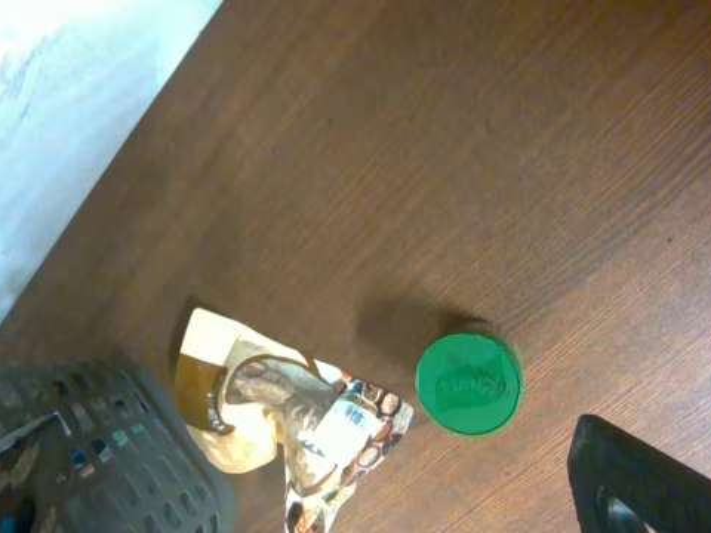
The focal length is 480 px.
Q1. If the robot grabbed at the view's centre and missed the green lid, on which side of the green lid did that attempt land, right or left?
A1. Left.

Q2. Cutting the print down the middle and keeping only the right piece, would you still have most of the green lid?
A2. Yes.

